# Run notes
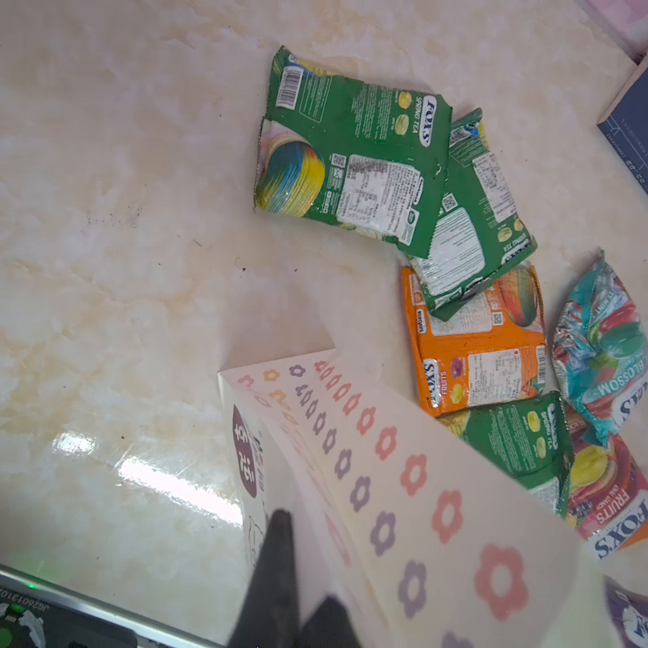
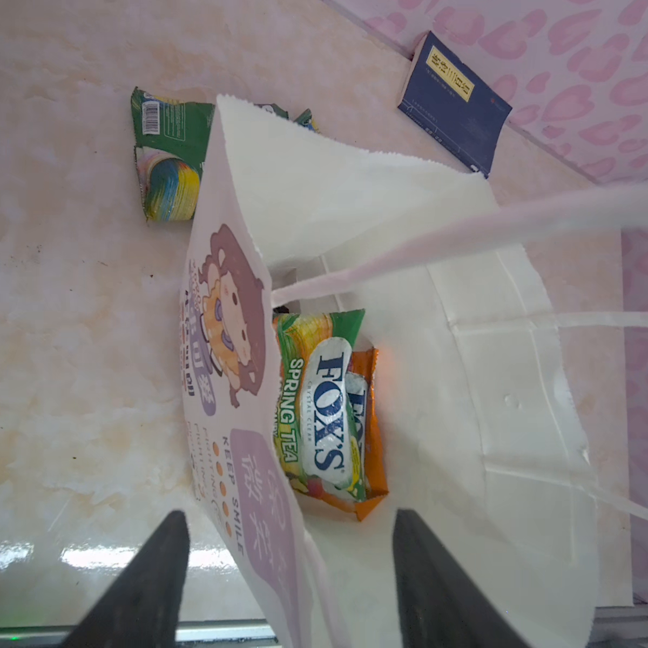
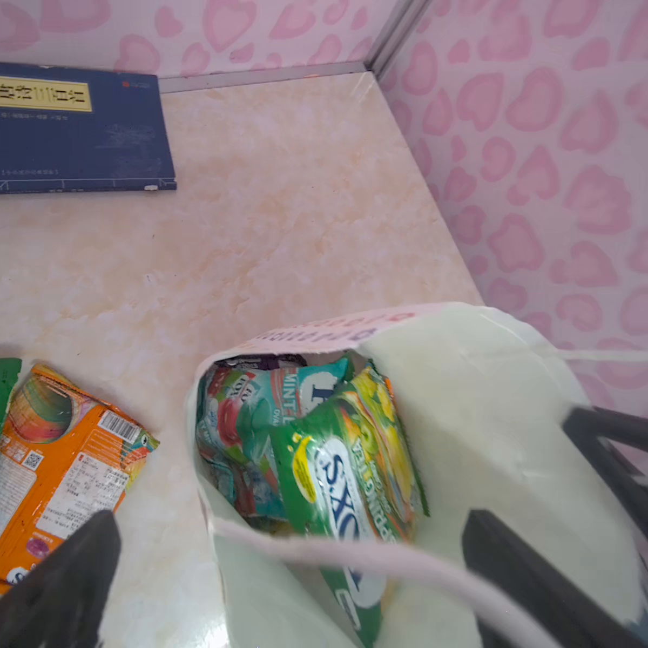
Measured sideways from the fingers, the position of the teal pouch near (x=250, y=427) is 2.7 cm left.
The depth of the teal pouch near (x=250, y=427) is 27.9 cm.
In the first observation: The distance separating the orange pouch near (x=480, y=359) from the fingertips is 30.6 cm.
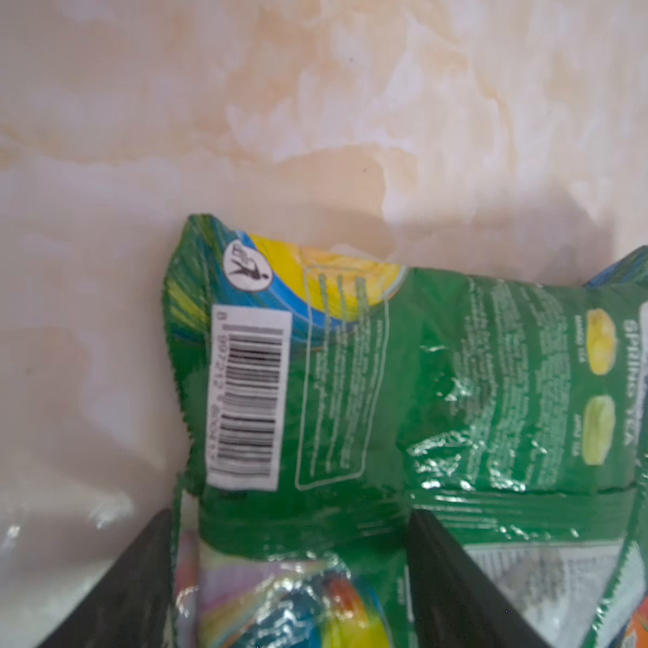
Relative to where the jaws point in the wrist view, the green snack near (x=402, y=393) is 3.6 cm up.
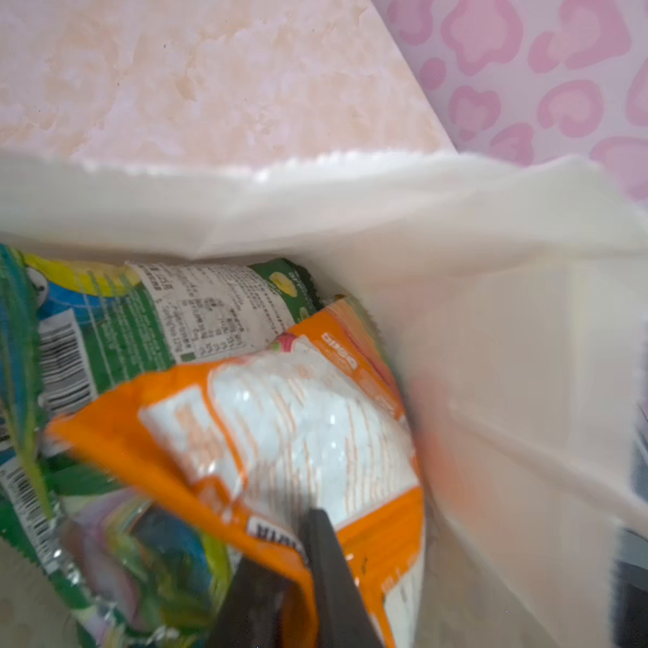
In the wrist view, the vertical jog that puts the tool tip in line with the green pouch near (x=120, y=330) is 3.6 cm up.
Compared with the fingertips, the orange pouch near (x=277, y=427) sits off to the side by 0.2 cm left.
